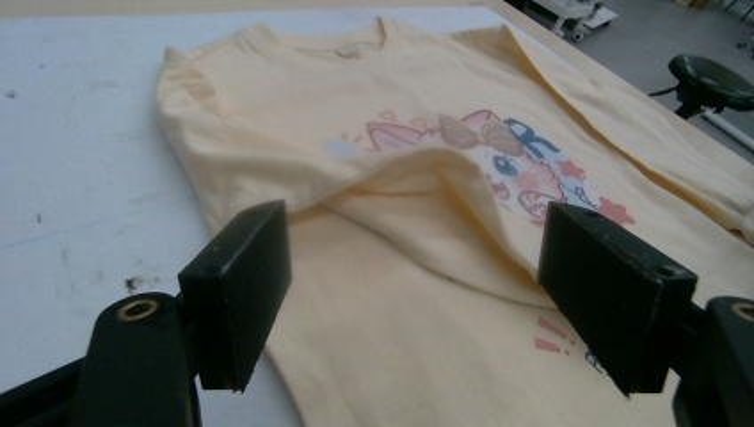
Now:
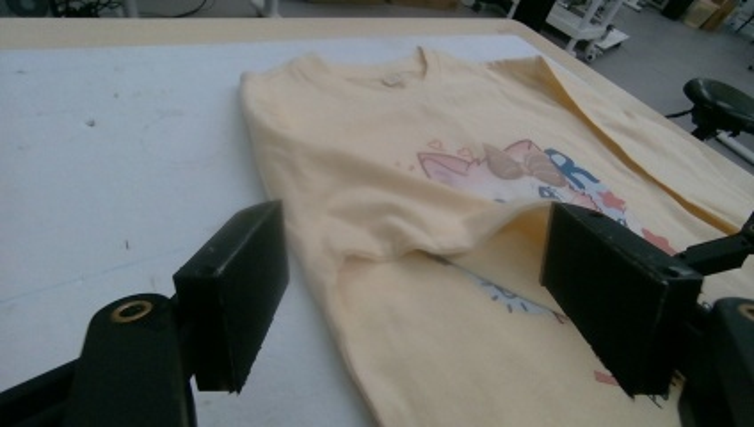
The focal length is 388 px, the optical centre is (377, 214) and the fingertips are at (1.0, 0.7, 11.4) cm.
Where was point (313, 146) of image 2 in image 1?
[253, 118]
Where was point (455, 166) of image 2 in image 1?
[406, 136]
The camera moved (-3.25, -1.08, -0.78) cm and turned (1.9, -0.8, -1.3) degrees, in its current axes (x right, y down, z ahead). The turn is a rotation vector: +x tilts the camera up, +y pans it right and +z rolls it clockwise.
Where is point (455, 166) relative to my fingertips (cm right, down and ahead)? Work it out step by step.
Same point in image 1: (406, 136)
Lens distortion: small
Without the rotation = (406, 136) rotated by (-1.9, 0.8, 1.3) degrees = (413, 150)
Disparity in x = 413 − 455 = -42 px
Pixels from centre = 413 − 377 = 36 px
Depth = (focal length × move right − pixels from centre × move ahead) / disparity = (388 × (-3.25) − 36 × (-0.78)) / (-42) = (-1261 − (-28.08)) / (-42) = -1232.92 / (-42) = 29.4 cm
Right of the camera = (x − centre x) × depth / focal length = (455 − 377) × 29.4 / 388 = 5.9 cm
Down from the camera = (y − centre y) × depth / focal length = (166 − 214) × 29.4 / 388 = -3.6 cm
From the fingertips = (right, down, depth) − fingertips = (5.9, -3.6, 29.4) − (1.0, 0.7, 11.4) = (4.9, -4.3, 18.0) cm
If I closed now, would that point be between the fingertips? no
